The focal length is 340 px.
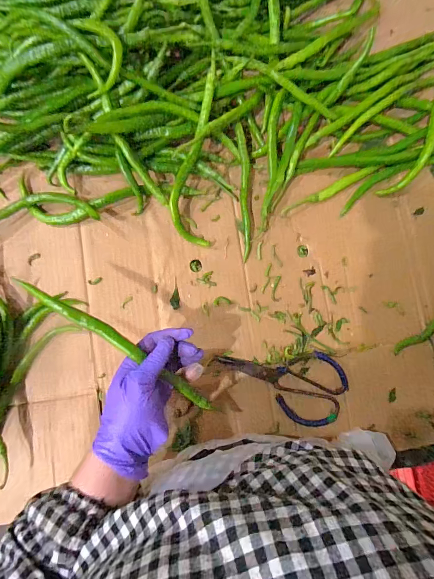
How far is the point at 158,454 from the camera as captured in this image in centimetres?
45.6

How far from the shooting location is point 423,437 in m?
0.48

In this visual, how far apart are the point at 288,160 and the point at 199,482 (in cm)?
43.4

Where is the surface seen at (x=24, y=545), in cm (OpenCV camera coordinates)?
(-16.1, 21.4, 27.5)

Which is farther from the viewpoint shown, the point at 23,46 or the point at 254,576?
the point at 23,46

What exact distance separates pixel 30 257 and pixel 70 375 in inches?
7.01

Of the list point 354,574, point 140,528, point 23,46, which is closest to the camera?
point 354,574

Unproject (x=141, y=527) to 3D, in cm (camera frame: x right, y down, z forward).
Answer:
(-5.6, 17.6, 24.3)

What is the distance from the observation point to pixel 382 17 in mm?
570

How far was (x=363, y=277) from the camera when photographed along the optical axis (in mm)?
507

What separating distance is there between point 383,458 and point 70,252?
1.617 ft

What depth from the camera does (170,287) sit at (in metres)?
0.49

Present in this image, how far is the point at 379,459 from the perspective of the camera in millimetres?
393

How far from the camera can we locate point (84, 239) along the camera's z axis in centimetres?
49.2

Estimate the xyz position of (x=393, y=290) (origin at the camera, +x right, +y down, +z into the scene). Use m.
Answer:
(0.268, 0.002, 0.508)

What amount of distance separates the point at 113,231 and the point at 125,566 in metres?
0.40

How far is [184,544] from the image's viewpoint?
0.694ft

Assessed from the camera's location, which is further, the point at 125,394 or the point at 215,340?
the point at 215,340

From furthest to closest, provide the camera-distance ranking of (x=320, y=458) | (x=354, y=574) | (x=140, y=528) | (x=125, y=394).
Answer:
(x=125, y=394), (x=320, y=458), (x=140, y=528), (x=354, y=574)

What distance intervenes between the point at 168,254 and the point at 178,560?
14.65 inches

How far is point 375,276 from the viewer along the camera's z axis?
50.8 cm

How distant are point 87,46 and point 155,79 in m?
0.09

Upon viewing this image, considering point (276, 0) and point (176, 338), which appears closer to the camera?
point (176, 338)
